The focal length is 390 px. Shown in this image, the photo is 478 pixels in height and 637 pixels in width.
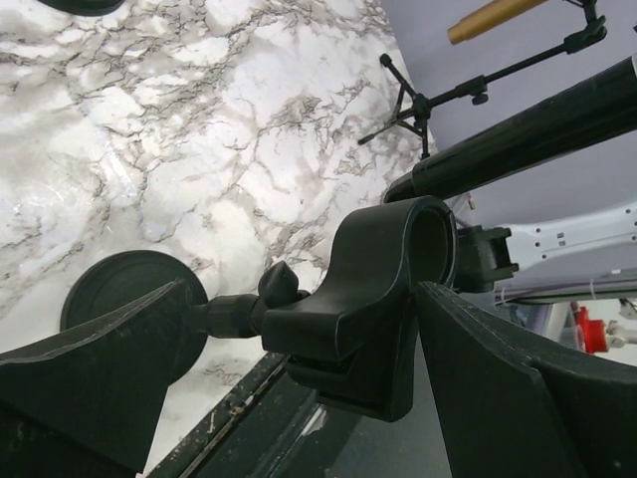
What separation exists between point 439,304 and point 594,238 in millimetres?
475

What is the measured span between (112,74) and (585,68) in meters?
0.69

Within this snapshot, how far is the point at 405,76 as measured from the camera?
719mm

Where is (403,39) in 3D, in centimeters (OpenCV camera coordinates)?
(15.8, -39.1, 74.0)

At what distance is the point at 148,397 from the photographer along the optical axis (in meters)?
0.11

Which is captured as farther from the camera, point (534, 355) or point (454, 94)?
point (454, 94)

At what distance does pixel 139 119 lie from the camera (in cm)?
32.9

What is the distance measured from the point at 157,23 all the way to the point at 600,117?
36.1 cm

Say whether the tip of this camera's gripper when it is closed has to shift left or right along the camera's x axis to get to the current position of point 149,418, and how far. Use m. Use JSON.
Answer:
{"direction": "left", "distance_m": 0.044}

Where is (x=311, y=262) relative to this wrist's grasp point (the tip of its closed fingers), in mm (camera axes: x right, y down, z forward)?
(-5, 3, 306)

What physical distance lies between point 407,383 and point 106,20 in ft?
1.19

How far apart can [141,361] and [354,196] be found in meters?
0.45

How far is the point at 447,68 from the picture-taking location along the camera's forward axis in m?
0.72

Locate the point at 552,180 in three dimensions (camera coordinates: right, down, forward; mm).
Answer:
(434, -118, 724)

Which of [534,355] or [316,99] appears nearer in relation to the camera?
[534,355]

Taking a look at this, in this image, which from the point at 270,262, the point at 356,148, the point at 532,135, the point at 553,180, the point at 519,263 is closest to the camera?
the point at 532,135

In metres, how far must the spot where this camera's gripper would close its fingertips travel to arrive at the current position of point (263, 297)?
0.04

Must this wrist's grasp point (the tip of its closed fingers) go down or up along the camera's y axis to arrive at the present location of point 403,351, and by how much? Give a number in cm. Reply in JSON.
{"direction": "down", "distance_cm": 2.3}

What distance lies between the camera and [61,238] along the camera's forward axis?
272 mm

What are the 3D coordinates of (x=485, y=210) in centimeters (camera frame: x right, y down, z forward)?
(34.7, -7.0, 82.2)

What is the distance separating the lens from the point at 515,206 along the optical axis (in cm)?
78.4

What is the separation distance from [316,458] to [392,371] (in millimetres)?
318

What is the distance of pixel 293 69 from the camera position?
0.48m

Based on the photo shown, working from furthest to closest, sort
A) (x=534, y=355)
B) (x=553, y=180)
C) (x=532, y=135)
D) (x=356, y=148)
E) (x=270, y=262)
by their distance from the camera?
(x=553, y=180), (x=356, y=148), (x=270, y=262), (x=532, y=135), (x=534, y=355)

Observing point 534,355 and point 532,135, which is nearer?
point 534,355

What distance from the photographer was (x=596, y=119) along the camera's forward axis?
18.9cm

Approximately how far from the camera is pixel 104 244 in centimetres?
29.3
